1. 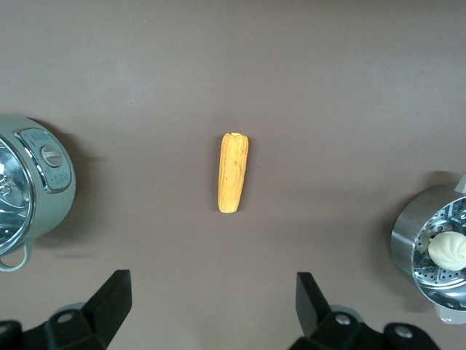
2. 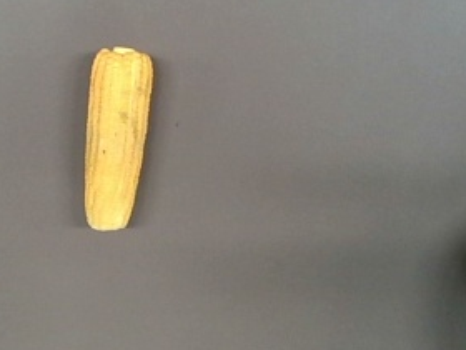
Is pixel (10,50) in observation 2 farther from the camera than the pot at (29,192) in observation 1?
Yes

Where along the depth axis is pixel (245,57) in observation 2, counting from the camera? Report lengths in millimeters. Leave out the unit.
562

